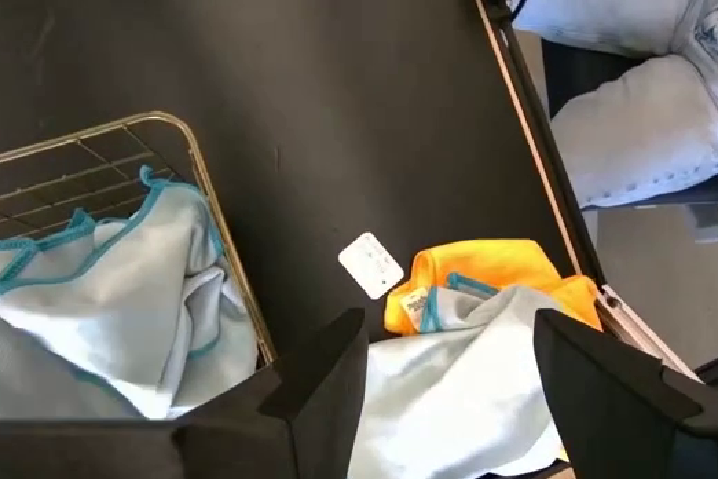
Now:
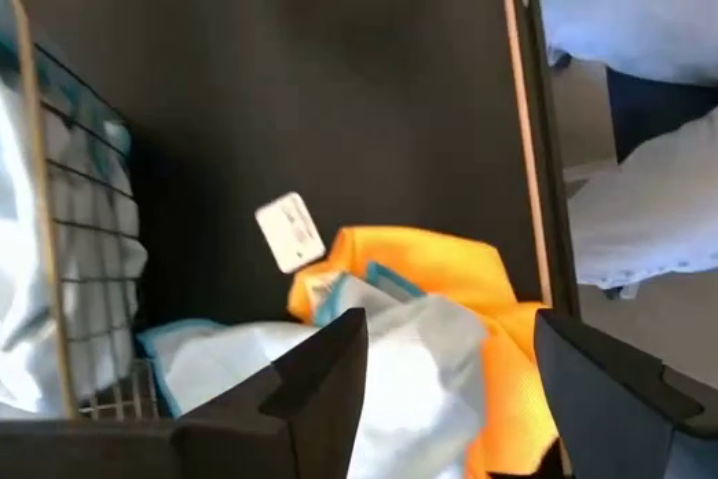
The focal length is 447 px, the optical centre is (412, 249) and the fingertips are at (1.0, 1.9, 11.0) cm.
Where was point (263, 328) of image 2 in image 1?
[376, 348]
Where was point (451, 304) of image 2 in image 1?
[528, 289]
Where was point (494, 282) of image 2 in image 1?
[541, 268]
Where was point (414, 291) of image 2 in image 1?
[485, 288]
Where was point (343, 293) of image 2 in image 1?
[438, 303]
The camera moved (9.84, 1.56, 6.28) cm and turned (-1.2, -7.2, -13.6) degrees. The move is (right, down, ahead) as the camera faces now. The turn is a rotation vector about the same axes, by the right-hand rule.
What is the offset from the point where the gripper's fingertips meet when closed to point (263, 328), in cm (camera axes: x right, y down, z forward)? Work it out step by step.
In image 1: (376, 348)
Lens distortion: small
With the camera's turn undone = (376, 348) rotated by (1.2, 7.2, 13.6) degrees = (411, 333)
Disparity in x = 411 - 263 = 148 px
Pixels from centre = 411 - 412 = -1 px
Depth = (focal length * move right - pixels from centre * move ahead) / disparity = (447 * 9.84 - (-1) * 6.28) / 148 = (4398.48 - (-6.28)) / 148 = 4404.76 / 148 = 29.8 cm
Right of the camera = (x - centre x) * depth / focal length = (263 - 412) * 29.8 / 447 = -9.9 cm
Down from the camera = (y - centre y) * depth / focal length = (328 - 249) * 29.8 / 447 = 5.3 cm
From the fingertips = (right, down, depth) - fingertips = (-9.9, 5.3, 29.8) - (1.0, 1.9, 11.0) = (-10.9, 3.4, 18.8) cm
Between the fingers? no
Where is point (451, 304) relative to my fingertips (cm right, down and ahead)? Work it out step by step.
In image 1: (528, 289)
Lens distortion: small
With the camera's turn undone = (528, 289) rotated by (1.2, 7.2, 13.6) degrees = (577, 315)
Disparity in x = 577 - 451 = 126 px
Pixels from centre = 577 - 412 = 165 px
Depth = (focal length * move right - pixels from centre * move ahead) / disparity = (447 * 9.84 - 165 * 6.28) / 126 = (4398.48 - 1036.2) / 126 = 3362.28 / 126 = 26.7 cm
Right of the camera = (x - centre x) * depth / focal length = (451 - 412) * 26.7 / 447 = 2.3 cm
Down from the camera = (y - centre y) * depth / focal length = (304 - 249) * 26.7 / 447 = 3.3 cm
From the fingertips = (right, down, depth) - fingertips = (2.3, 3.3, 26.7) - (1.0, 1.9, 11.0) = (1.3, 1.4, 15.7) cm
Between the fingers? no
